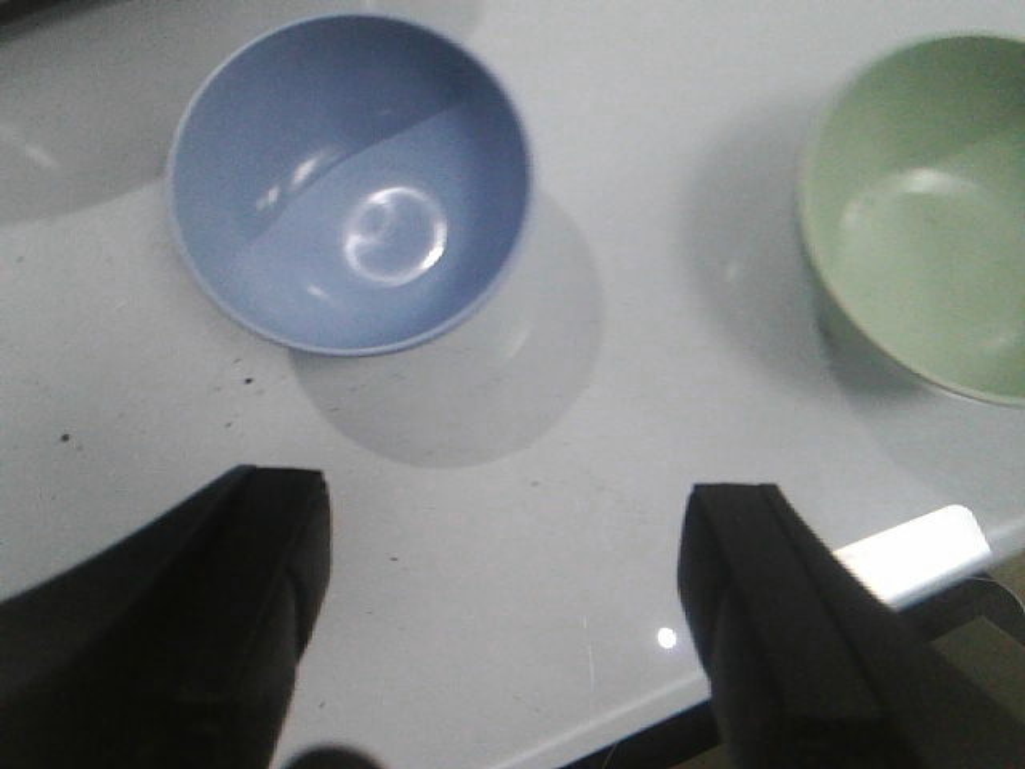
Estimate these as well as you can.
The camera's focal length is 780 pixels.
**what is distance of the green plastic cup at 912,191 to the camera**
approx. 33.0 cm

